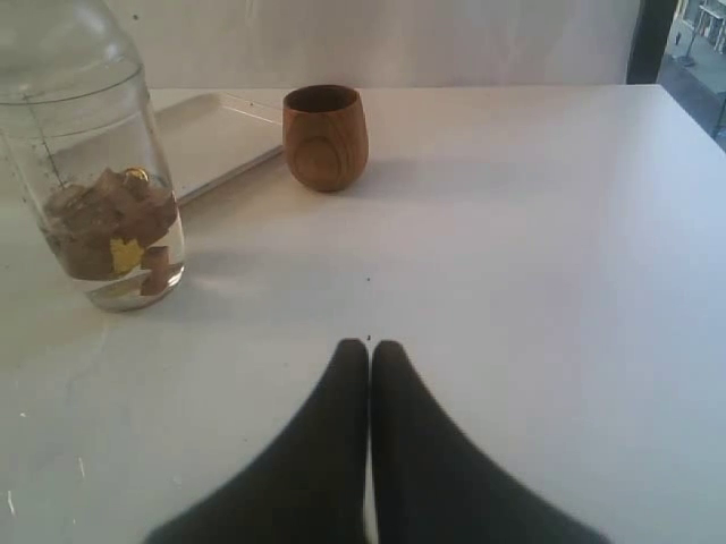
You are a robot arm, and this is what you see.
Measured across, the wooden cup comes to 7 cm.
